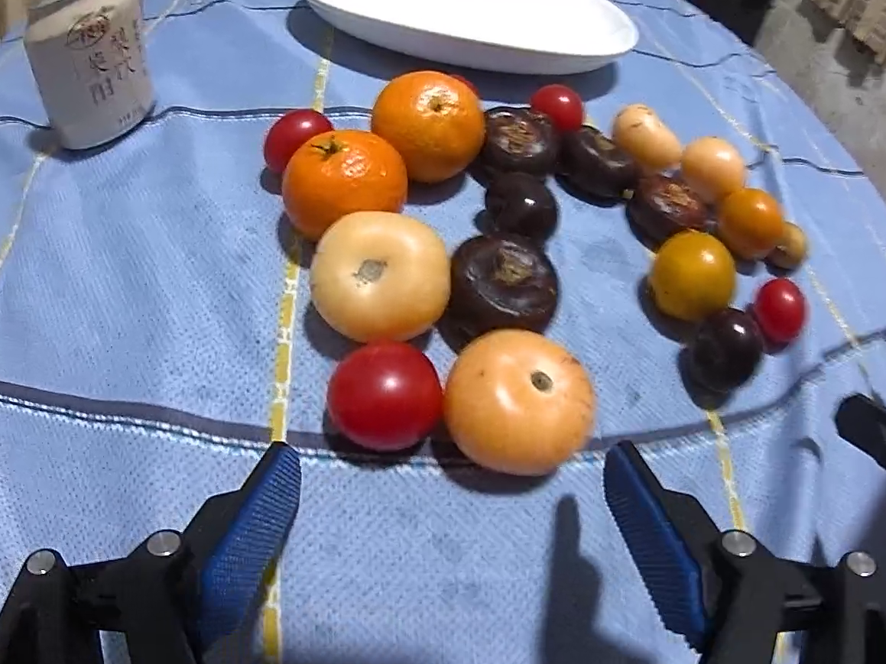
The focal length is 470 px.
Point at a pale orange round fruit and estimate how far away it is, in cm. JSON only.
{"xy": [518, 402], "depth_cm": 11.9}
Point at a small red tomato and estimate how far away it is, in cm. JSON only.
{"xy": [778, 310], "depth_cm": 17.4}
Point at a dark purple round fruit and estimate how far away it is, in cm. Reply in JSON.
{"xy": [727, 346], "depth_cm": 14.9}
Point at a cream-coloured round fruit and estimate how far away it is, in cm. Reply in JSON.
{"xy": [381, 276], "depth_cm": 13.3}
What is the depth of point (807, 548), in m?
0.131
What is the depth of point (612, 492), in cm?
10.3
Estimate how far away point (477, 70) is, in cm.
26.0
